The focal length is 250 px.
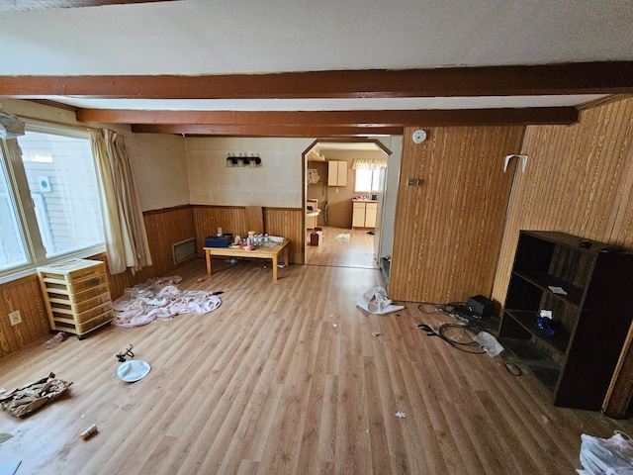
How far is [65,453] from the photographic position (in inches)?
56.3

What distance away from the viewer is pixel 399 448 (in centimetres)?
150

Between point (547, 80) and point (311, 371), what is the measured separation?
2525mm

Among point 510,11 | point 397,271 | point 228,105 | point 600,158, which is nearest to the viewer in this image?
point 510,11

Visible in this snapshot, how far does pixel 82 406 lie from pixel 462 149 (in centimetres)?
412

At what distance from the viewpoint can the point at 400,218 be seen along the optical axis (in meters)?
3.12

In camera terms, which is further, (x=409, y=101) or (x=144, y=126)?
(x=144, y=126)

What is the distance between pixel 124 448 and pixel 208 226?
3833 millimetres

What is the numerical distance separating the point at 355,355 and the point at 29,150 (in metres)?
3.69

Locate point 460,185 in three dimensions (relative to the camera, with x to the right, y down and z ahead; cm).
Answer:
(171, -62, 293)

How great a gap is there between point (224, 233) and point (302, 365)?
11.1 feet

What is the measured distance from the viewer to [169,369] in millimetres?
2084

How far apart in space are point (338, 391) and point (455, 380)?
981 millimetres

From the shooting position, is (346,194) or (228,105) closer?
(228,105)

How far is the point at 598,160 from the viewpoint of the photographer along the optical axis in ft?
6.18

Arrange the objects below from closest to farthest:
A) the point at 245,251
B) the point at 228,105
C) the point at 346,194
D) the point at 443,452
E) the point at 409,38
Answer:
1. the point at 409,38
2. the point at 443,452
3. the point at 228,105
4. the point at 245,251
5. the point at 346,194

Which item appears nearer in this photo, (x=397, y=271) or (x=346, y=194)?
(x=397, y=271)

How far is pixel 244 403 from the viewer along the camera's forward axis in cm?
178

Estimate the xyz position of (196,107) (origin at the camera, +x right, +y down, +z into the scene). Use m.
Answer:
(-1.24, -1.34, 2.55)

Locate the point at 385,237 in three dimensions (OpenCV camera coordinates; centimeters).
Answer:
(128, 1, 459)

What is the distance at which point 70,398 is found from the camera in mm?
1794

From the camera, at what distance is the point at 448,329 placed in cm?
277

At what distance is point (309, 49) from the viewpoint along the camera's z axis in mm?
1268
